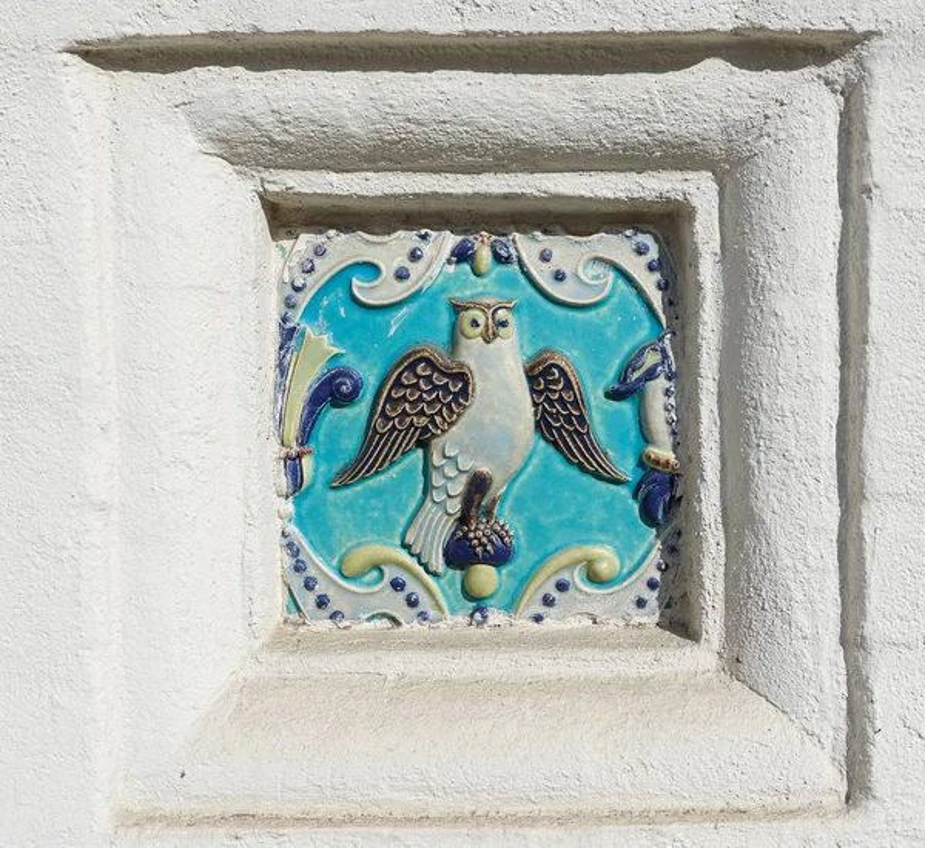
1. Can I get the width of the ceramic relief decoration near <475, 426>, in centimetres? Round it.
22 centimetres
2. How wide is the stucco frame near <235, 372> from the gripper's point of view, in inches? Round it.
16 inches
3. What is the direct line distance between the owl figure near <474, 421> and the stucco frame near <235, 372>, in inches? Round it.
5 inches
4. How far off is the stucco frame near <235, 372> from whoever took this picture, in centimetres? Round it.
80 centimetres
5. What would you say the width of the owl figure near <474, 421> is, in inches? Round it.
6 inches
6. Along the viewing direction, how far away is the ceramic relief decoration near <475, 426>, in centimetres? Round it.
82 centimetres
